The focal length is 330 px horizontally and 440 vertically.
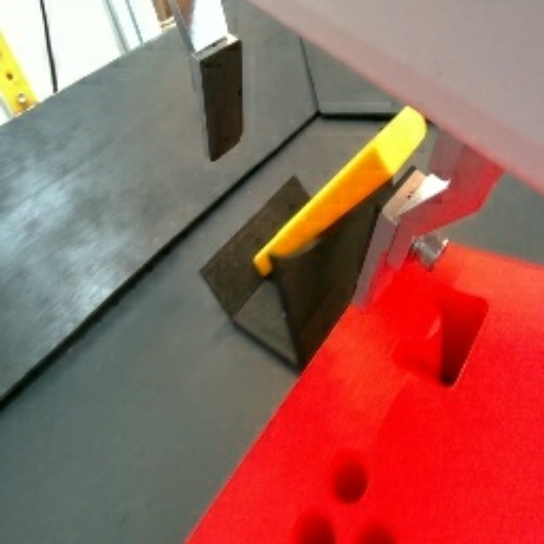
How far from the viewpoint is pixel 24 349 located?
31.3 centimetres

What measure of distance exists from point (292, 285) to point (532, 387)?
0.112 m

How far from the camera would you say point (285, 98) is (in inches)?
19.42

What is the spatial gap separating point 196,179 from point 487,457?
369mm

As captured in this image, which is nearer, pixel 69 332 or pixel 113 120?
pixel 69 332

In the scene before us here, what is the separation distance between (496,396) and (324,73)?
452mm

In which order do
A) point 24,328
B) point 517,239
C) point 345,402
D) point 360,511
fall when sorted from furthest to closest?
point 24,328, point 517,239, point 345,402, point 360,511

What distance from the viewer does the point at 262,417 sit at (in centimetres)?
21.1

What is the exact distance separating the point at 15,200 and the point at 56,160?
0.173 ft

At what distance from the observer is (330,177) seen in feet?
1.233

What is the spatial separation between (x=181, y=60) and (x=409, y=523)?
0.475 meters

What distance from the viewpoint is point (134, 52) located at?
438mm

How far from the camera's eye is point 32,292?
12.95 inches

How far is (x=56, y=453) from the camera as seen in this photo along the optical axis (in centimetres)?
24.7

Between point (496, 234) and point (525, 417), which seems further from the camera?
point (496, 234)

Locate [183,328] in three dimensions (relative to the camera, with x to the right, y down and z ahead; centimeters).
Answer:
(-7.2, 3.5, 29.2)

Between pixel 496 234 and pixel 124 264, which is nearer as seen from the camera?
pixel 496 234

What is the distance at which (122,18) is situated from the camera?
502mm

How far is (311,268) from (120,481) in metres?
0.161

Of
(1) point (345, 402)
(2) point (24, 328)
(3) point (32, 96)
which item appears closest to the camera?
(1) point (345, 402)

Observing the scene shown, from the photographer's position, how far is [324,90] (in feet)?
1.616

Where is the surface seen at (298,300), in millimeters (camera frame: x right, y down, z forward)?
(20, 12, 198)

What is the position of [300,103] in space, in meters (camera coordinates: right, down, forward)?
(0.053, -0.194, 0.501)
